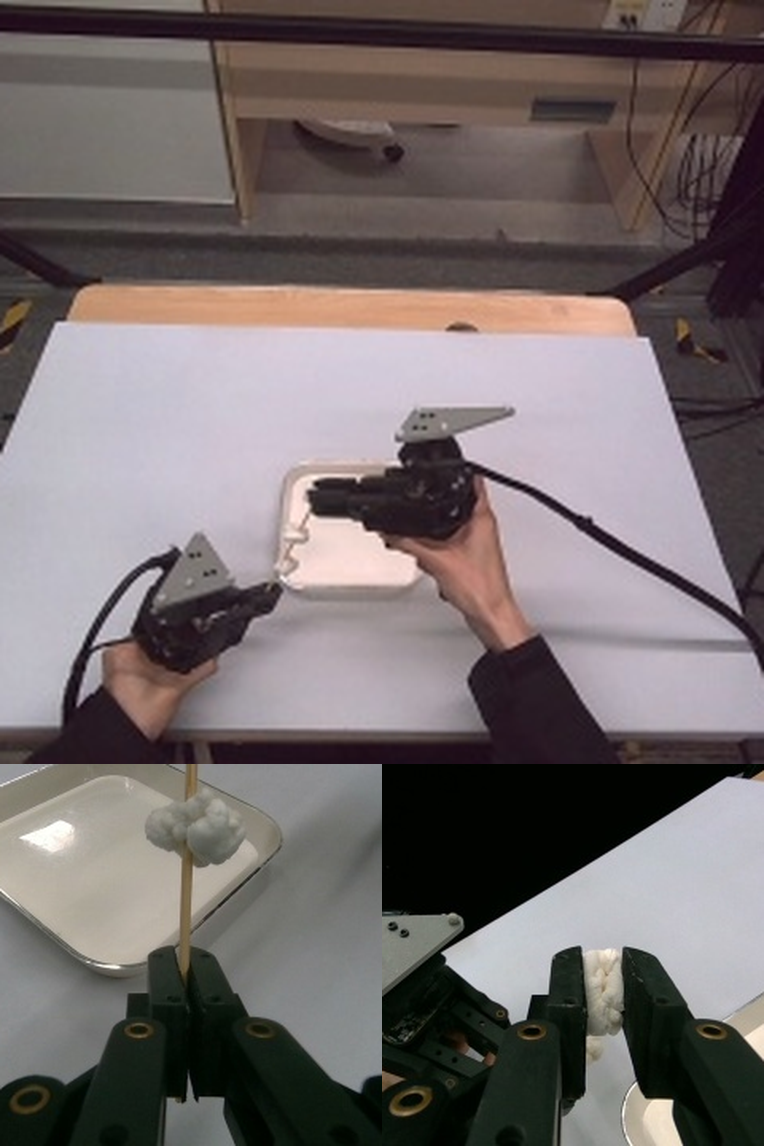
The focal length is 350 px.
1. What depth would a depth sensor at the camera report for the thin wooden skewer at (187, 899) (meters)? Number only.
0.098
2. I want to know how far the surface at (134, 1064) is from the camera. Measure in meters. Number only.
0.060
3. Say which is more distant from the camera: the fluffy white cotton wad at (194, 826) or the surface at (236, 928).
surface at (236, 928)
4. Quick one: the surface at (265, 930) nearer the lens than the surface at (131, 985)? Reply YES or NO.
NO
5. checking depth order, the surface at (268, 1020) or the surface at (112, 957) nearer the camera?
surface at (268, 1020)
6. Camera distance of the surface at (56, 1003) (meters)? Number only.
0.140
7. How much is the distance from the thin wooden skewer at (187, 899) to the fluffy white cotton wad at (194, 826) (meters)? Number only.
0.019
